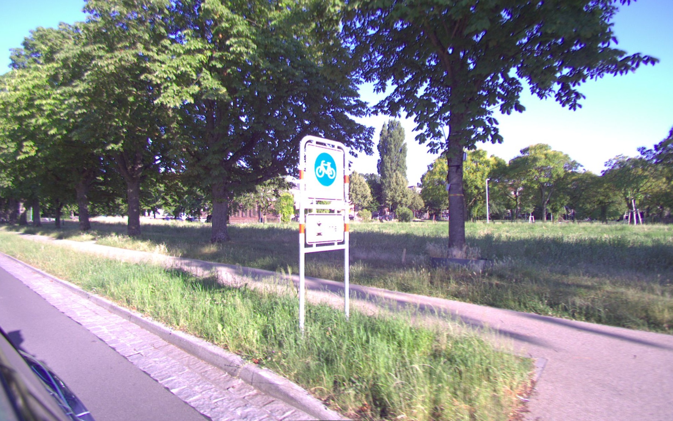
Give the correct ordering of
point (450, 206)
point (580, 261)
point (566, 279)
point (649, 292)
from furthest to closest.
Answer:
point (580, 261)
point (450, 206)
point (566, 279)
point (649, 292)

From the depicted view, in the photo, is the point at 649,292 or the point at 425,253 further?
the point at 425,253

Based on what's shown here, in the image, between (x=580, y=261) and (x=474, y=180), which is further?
(x=474, y=180)

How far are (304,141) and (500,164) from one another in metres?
29.5

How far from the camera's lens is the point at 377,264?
9.04 meters

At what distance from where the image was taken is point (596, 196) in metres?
39.8

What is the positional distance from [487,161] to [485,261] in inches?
1258

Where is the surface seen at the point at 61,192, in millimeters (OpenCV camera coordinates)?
(-24337, -1441, 31603)

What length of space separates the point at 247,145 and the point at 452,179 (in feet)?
32.5

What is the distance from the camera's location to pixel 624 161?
101 feet

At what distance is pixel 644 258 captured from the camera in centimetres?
900

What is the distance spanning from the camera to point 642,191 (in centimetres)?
3513

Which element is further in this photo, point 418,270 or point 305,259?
point 305,259

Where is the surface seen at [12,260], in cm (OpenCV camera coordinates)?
(-1231, 191, 1349)

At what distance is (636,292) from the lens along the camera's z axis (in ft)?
18.4

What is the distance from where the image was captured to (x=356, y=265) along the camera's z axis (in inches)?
361

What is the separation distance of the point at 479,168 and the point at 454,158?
3084 centimetres

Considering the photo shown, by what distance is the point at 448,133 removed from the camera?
780 centimetres

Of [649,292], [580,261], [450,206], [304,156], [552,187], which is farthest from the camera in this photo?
[552,187]

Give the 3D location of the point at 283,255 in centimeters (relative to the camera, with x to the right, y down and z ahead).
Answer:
(-151, 144, 1105)

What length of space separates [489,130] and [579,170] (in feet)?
105

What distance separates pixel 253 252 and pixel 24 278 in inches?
250

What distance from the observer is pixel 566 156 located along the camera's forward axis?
34279mm
